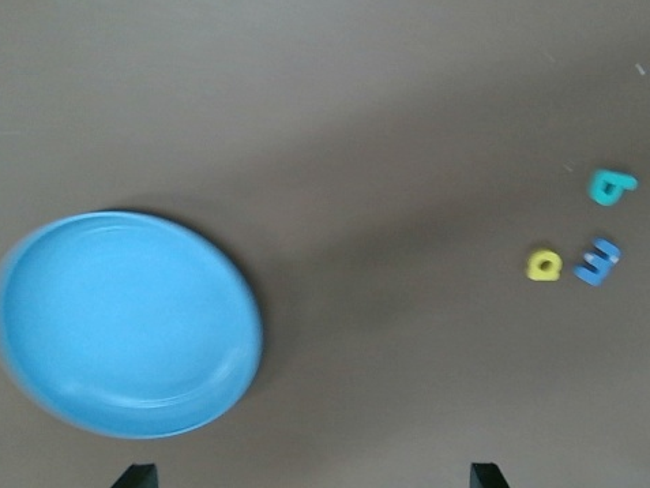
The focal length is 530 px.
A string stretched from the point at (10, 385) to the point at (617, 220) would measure 526mm.
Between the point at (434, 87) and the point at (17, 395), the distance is 427mm.
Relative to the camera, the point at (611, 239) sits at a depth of 424mm.
